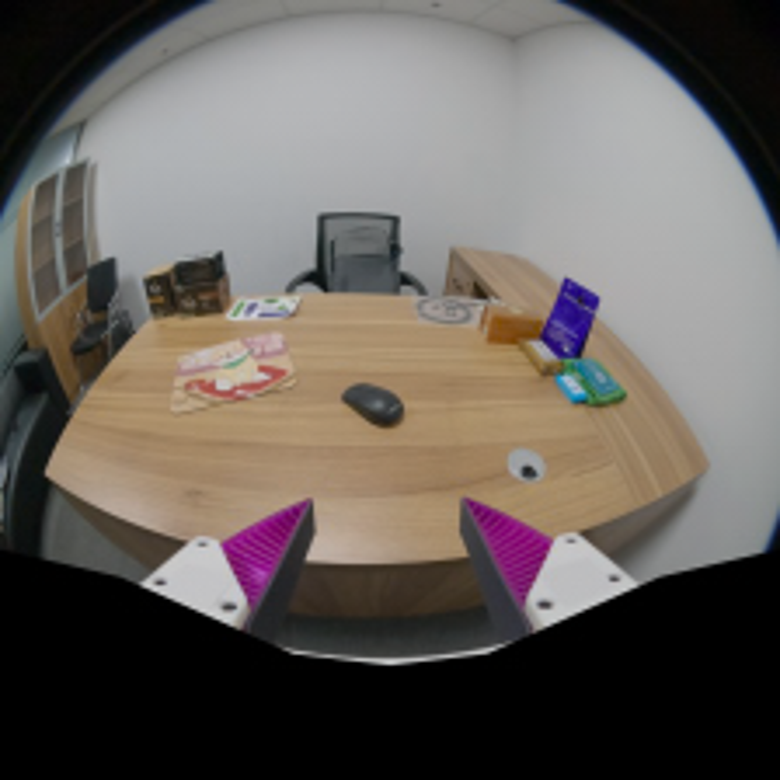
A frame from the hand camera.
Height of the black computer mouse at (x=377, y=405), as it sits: 3.1 cm
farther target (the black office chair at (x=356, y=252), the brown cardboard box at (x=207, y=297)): the black office chair
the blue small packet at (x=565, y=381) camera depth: 59.2 cm
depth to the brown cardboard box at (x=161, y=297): 67.5 cm
